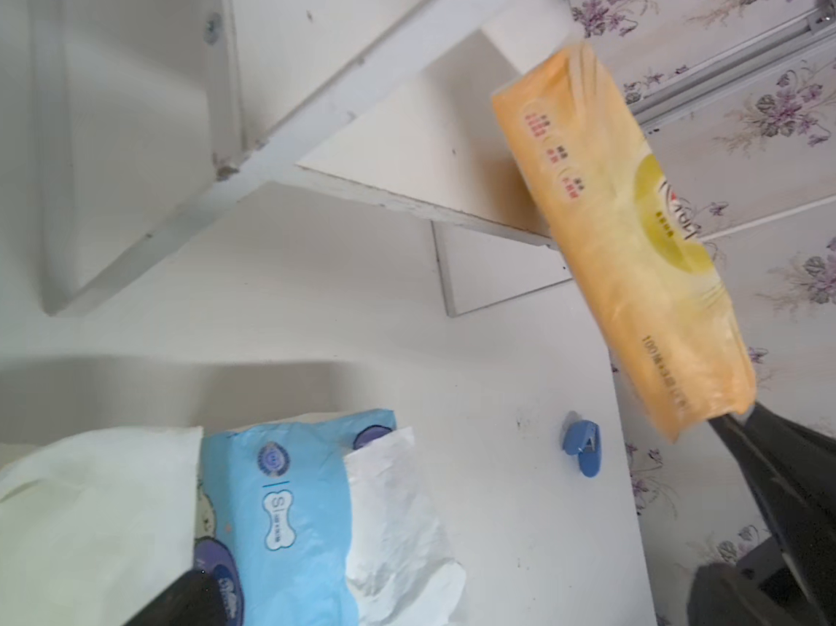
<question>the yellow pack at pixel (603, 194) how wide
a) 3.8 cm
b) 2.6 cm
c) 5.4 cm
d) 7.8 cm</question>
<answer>a) 3.8 cm</answer>
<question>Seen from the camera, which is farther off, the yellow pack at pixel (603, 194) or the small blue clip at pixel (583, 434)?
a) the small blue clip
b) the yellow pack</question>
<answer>a) the small blue clip</answer>
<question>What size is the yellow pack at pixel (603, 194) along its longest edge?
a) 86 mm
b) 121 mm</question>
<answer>b) 121 mm</answer>
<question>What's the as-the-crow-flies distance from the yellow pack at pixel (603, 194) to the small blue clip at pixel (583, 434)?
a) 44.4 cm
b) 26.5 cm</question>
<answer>a) 44.4 cm</answer>
